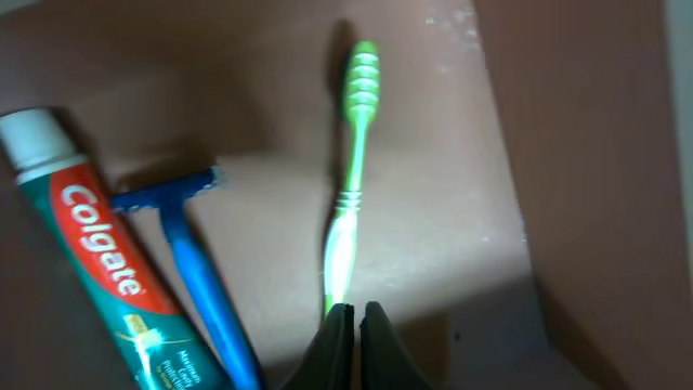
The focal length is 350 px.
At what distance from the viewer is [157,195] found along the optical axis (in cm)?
13.7

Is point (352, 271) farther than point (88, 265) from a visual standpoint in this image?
Yes

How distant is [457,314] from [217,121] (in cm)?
14.6

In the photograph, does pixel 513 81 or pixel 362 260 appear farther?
pixel 362 260

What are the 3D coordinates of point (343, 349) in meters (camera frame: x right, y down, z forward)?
(-0.001, 0.030, 0.069)

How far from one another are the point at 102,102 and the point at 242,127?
2.13 inches

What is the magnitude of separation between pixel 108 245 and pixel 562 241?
18.0 centimetres

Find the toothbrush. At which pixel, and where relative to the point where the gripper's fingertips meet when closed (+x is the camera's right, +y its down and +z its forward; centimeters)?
(352, 185), offset (0.2, -3.8, 4.6)

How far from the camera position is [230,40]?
138mm

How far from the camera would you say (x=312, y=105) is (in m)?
0.147

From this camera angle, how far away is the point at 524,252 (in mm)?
175

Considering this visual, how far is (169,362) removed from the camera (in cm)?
14.9

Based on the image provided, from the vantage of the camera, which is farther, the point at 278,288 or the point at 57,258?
the point at 278,288

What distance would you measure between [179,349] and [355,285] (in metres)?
0.082

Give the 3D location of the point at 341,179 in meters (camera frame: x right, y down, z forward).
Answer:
(-0.003, -0.007, 0.155)

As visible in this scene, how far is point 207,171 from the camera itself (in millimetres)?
141

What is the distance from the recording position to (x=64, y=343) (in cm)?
11.7

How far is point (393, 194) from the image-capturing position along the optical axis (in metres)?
0.160
